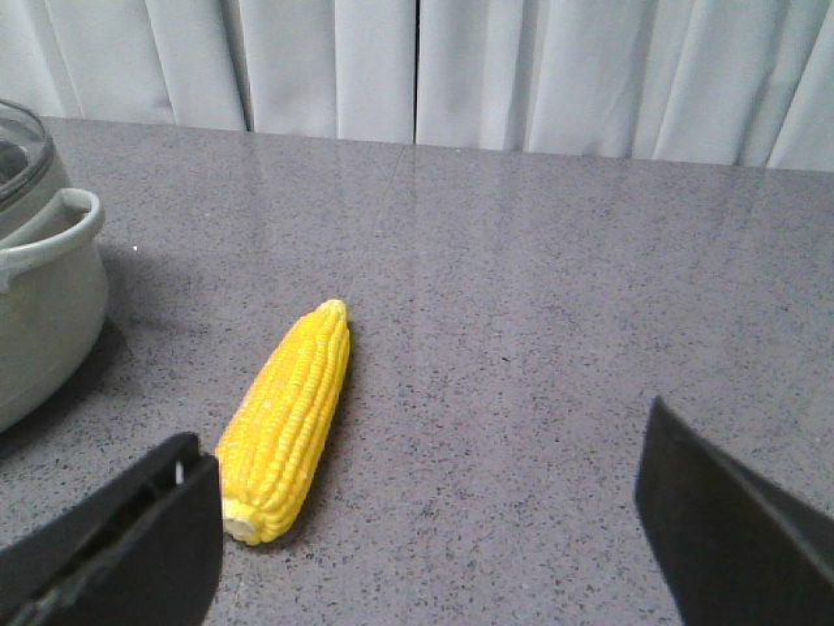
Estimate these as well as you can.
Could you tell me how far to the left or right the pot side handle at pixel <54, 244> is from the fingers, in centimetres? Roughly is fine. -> left 18 cm
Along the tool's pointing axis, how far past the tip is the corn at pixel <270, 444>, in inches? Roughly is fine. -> 7 in
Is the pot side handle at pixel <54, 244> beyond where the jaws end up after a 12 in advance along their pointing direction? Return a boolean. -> false
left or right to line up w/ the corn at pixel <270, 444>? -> left
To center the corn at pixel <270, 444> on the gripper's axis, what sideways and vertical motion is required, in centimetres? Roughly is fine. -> left 7 cm, down 11 cm
